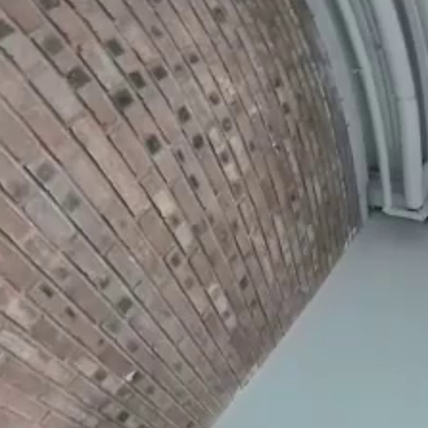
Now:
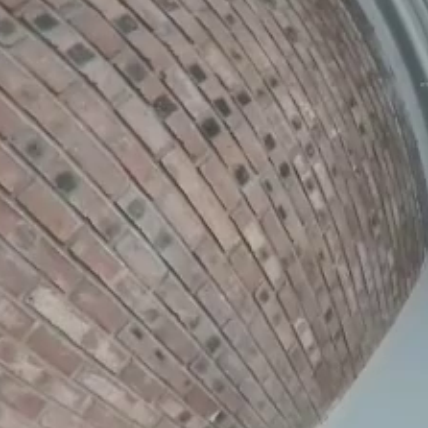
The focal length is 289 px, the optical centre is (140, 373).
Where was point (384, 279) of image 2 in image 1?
[303, 252]
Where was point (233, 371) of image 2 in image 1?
[146, 332]
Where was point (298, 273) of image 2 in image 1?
[210, 240]
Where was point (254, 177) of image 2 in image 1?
[165, 146]
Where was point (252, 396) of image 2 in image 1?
[168, 357]
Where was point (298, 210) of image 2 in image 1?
[211, 180]
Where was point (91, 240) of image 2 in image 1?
[0, 201]
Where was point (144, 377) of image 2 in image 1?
[57, 334]
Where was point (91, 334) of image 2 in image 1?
[1, 292]
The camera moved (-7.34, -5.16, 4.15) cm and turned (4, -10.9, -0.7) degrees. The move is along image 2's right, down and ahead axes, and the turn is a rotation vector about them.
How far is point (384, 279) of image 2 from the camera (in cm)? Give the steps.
In image 1: (303, 252)
Lens distortion: too large to triangulate
Depth by eye ≈ 88.0 cm
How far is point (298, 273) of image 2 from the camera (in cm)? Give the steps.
In image 1: (210, 240)
Lens distortion: too large to triangulate
Depth by eye ≈ 69.2 cm
